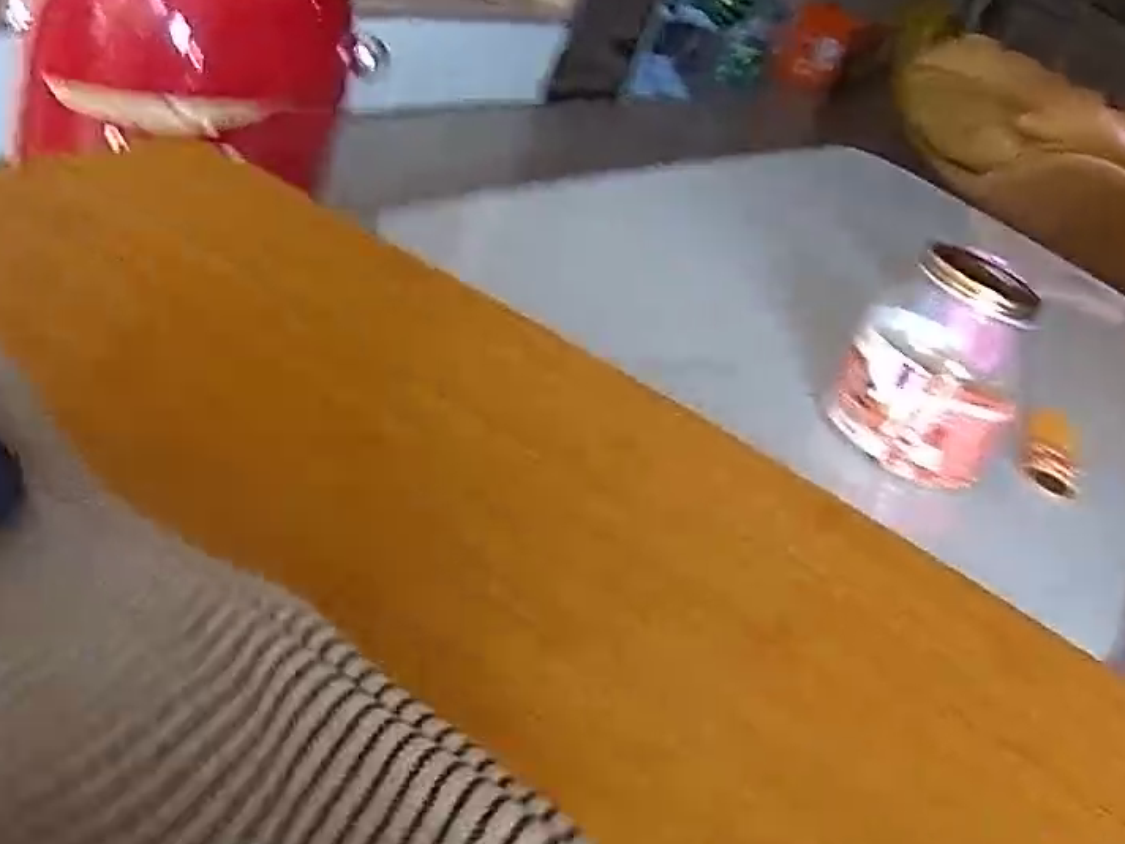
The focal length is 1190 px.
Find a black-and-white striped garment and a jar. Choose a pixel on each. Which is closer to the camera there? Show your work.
Black-and-white striped garment: at (45, 718), depth ≈ 16.5 cm
Jar: at (931, 375), depth ≈ 73.4 cm
Comparison: 16.5 < 73.4
Closer to the camera: black-and-white striped garment
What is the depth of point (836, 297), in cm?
102.4
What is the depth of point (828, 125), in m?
3.865
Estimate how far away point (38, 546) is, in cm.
19.3
